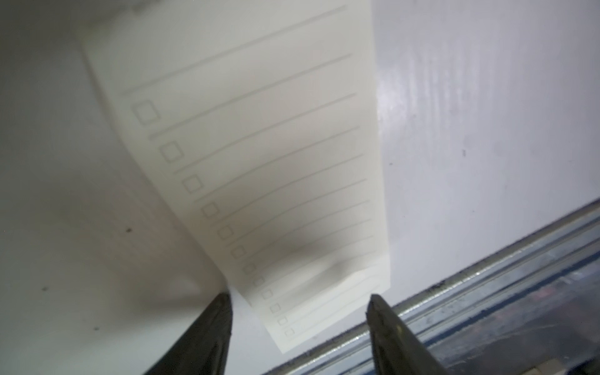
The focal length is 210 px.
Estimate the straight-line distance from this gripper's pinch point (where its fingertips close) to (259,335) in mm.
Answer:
41

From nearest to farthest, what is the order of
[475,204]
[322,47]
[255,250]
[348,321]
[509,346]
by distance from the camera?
[322,47]
[255,250]
[475,204]
[348,321]
[509,346]

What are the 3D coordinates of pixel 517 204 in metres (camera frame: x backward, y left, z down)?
(-0.114, -0.119, 0.009)

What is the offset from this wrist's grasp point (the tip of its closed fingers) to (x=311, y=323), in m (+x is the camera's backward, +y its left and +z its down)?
(-0.027, -0.007, 0.025)

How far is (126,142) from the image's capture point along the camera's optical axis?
57 millimetres

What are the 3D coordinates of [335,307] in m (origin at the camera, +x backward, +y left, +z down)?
(-0.120, -0.021, 0.065)

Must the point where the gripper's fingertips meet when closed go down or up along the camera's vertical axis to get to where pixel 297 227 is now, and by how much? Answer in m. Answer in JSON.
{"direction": "up", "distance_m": 0.035}

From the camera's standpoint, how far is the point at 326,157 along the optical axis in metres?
0.073

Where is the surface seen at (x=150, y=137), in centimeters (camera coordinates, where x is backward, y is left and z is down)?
(-5.8, 4.1, -1.3)

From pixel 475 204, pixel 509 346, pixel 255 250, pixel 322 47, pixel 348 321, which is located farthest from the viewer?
pixel 509 346

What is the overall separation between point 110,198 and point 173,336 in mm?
74

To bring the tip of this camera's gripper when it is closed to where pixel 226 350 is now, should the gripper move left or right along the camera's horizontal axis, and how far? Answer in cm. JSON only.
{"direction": "left", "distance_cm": 3.2}

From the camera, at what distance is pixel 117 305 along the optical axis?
0.275 feet

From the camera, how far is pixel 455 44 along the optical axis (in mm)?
65

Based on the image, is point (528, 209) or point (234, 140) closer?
point (234, 140)

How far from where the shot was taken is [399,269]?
4.66 inches

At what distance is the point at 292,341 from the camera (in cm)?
12.8

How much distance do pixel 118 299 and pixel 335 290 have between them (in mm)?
96

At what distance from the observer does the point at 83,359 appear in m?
0.094

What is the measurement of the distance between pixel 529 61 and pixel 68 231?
16.3 centimetres

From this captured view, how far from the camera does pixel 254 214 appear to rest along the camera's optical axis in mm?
77

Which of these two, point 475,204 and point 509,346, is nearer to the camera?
point 475,204

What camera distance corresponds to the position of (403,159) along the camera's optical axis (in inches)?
3.23

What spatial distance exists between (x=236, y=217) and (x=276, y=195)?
16 mm

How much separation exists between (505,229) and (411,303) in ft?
0.232

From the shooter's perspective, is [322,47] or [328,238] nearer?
[322,47]

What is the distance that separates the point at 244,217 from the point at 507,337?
30.0cm
